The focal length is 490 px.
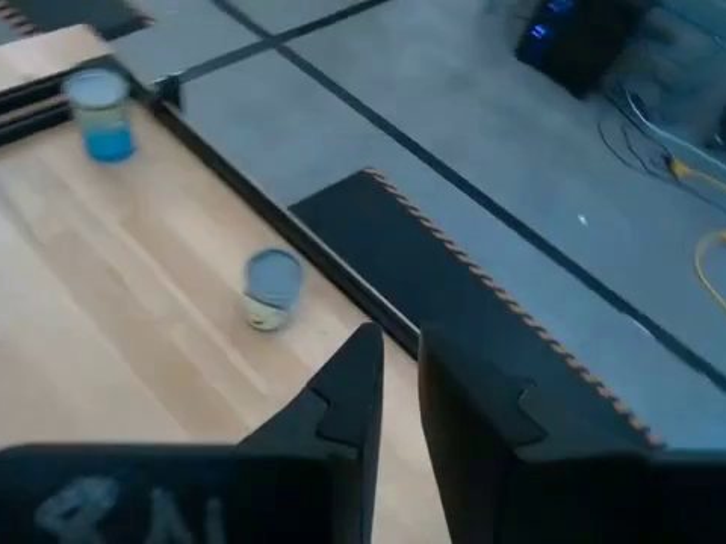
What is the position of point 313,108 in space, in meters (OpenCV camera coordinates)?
(-0.212, -0.706, 2.084)

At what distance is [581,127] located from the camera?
8.115ft

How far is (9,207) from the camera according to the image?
22.52 inches

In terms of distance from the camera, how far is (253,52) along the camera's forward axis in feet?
7.220

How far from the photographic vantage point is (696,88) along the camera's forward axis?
264.6 cm

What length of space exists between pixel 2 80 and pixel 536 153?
2098 millimetres

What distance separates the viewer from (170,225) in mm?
614

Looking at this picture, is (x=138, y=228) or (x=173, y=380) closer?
(x=173, y=380)

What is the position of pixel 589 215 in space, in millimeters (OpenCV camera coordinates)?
(976, -245, 2124)

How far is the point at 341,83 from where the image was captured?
2.224m

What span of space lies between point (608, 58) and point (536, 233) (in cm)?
114.6

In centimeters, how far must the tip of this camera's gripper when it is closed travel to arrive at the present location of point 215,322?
48.3

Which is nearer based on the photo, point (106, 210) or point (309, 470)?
point (309, 470)

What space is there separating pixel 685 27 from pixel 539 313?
187.8 centimetres

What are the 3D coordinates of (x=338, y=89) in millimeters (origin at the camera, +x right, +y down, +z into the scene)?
(-114, -826, 2197)

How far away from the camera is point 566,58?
2545mm

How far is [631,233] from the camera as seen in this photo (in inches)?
83.45

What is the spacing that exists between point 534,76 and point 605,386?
1.743 metres

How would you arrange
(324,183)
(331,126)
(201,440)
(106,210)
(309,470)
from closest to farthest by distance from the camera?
1. (309,470)
2. (201,440)
3. (106,210)
4. (324,183)
5. (331,126)

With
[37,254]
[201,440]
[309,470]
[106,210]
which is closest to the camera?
[309,470]

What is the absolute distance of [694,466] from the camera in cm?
3.5

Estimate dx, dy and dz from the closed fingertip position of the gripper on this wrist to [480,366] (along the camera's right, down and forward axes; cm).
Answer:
(1.2, -0.2, -2.6)

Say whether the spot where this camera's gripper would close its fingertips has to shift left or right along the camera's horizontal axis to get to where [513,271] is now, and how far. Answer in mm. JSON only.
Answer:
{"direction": "right", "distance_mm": 557}

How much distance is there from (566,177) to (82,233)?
211.6 cm

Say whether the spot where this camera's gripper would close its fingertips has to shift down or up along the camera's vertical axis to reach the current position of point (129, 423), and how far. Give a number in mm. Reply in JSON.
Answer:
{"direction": "down", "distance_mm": 133}

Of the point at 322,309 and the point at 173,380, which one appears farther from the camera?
the point at 322,309

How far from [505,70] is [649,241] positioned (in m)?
1.163
